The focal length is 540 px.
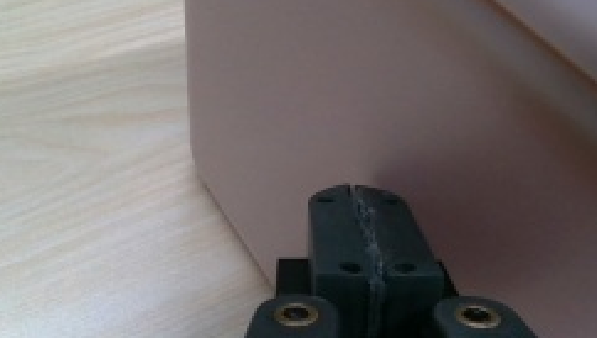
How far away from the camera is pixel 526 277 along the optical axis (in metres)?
0.082

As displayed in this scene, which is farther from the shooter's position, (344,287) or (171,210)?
(171,210)

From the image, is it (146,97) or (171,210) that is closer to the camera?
(171,210)

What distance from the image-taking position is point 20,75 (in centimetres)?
23.3

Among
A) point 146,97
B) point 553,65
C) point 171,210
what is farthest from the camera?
point 146,97

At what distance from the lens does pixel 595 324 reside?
0.077 m

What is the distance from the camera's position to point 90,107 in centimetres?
22.6

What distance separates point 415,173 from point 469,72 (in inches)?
0.87

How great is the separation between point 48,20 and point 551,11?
0.244 meters

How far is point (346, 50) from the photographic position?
96 millimetres

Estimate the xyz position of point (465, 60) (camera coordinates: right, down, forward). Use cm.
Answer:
(2.4, -1.5, 7.7)

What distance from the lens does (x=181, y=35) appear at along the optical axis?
26.7 cm

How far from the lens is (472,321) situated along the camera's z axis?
0.233 feet

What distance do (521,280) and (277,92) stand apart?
2.87 inches

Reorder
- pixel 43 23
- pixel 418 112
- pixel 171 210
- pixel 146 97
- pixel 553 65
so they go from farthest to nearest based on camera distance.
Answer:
pixel 43 23
pixel 146 97
pixel 171 210
pixel 418 112
pixel 553 65

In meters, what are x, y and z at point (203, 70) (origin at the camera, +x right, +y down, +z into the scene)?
(-0.030, -0.031, 0.172)

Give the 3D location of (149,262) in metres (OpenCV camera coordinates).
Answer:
(-0.051, 0.032, 0.181)

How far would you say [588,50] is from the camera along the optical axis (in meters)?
0.076

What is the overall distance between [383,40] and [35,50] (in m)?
0.207

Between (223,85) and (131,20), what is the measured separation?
0.129 m

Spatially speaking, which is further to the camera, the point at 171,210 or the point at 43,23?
the point at 43,23

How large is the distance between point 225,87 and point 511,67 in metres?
0.106

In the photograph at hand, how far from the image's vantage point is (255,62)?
0.449ft
